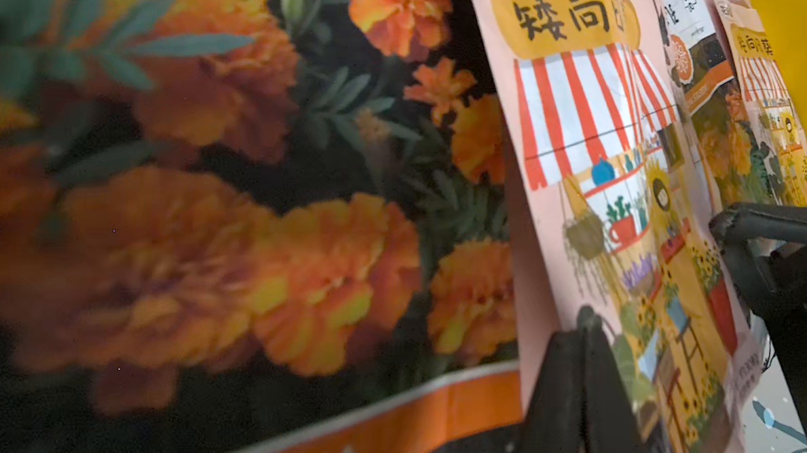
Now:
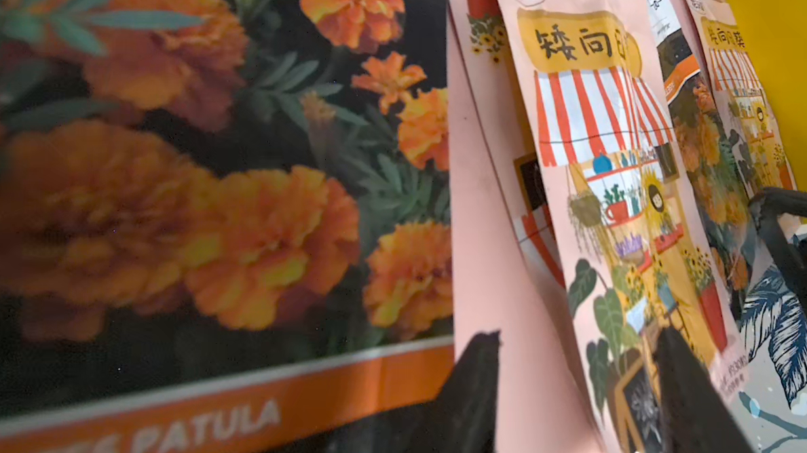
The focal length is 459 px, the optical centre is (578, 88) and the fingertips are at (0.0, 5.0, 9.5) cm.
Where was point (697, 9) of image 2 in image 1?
[726, 16]
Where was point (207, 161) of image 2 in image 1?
[267, 198]
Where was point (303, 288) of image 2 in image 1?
[370, 324]
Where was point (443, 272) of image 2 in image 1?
[505, 293]
